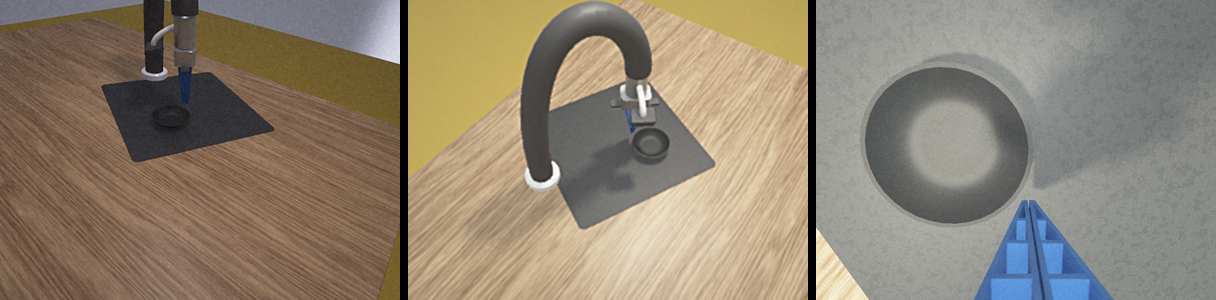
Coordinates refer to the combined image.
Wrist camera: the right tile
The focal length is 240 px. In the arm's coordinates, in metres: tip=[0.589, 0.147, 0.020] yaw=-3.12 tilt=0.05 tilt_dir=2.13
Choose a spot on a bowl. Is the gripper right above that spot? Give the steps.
Bowl: at (946, 144)
Where the gripper would land: (1024, 189)
Offset right in the image ≈ -0.055 m
Offset up in the image ≈ 0.036 m
Image right, in the arm's axes = (cos(yaw), sin(yaw)) = (cos(-3.12), sin(-3.12)) = (-1.000, -0.022)
Image up, in the arm's axes = (-sin(yaw), cos(yaw)) = (0.022, -1.000)
Move = offset right × image right + offset up × image up = -0.055 × (-1.000, -0.022) + 0.036 × (0.022, -1.000) = (0.056, -0.035) m
New position = tip + move = (0.589, 0.147) + (0.056, -0.035) = (0.645, 0.112) m
Distance to move = √(0.056² + (-0.035)²) = 0.066 m
Lined up (within 0.02 m)? 0.066 ≥ 0.02, so no
